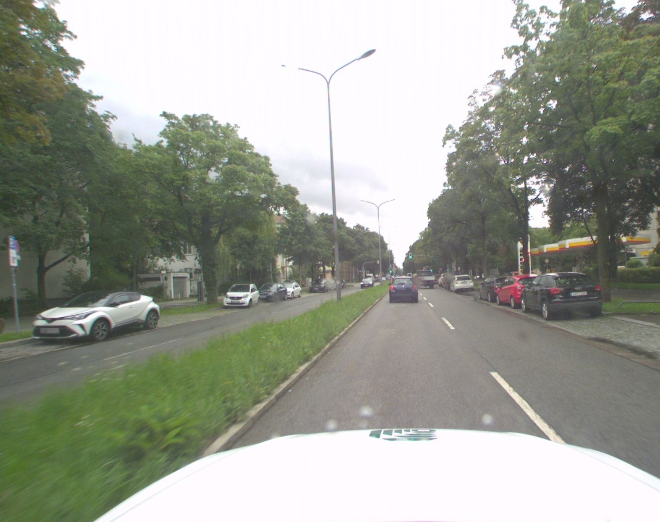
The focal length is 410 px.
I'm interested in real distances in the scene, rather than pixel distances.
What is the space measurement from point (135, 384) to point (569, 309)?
1188 cm

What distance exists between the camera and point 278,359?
5.91 meters

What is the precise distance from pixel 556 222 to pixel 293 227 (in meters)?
30.5

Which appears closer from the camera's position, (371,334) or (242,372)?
(242,372)

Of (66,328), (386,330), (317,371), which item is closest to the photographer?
(317,371)

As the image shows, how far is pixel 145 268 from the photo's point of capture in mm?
53151

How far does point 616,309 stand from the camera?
1193 cm

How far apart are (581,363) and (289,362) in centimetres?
484

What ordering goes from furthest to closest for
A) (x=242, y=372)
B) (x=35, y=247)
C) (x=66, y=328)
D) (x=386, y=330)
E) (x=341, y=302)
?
(x=35, y=247) > (x=341, y=302) > (x=66, y=328) > (x=386, y=330) > (x=242, y=372)

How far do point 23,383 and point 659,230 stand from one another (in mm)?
36296

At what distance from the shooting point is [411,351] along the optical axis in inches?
315

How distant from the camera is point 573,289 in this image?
11046 mm

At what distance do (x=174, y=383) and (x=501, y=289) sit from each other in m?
16.8

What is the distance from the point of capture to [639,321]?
10.1 m

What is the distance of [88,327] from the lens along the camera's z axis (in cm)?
1381

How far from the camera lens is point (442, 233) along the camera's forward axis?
45203 mm

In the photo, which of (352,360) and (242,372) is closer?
(242,372)

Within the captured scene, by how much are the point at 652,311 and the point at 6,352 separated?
18.5 meters

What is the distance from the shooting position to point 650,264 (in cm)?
3419

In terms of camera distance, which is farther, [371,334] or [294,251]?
[294,251]

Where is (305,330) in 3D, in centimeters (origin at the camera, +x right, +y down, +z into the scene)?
(-40, 129, 782)

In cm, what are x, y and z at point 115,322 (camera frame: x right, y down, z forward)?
(-695, 206, 1495)

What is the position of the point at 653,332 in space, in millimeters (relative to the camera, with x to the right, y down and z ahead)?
(7690, 1671, 8486)
